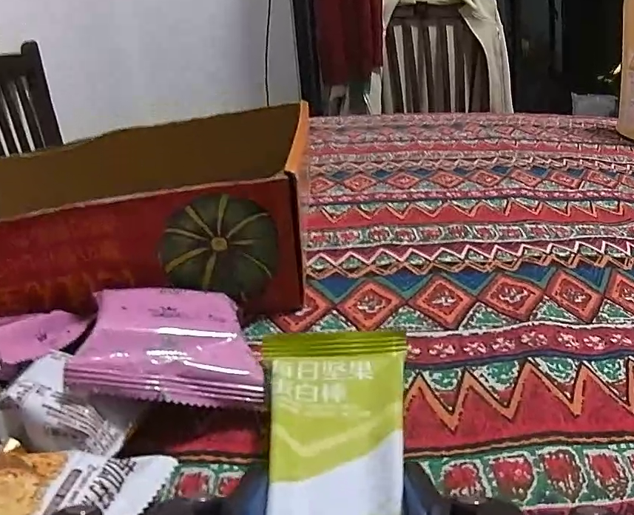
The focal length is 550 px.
**Question:** please estimate depth for the point at (164, 174)
Reply in plain English.
**Answer:** The point at (164, 174) has a depth from the camera of 471 mm.

**Question:** Please tell me the depth of the point at (379, 413) as seen from the camera. Reply in plain English.
**Answer:** The depth of the point at (379, 413) is 150 mm.

**Question:** What's the depth to the point at (4, 512)? Reply in plain English.
**Answer:** The range from the camera to the point at (4, 512) is 127 mm.

**Question:** Looking at this photo, would you say the point at (490, 121) is nearer to the camera than the point at (292, 121)? Answer yes or no.
**Answer:** No

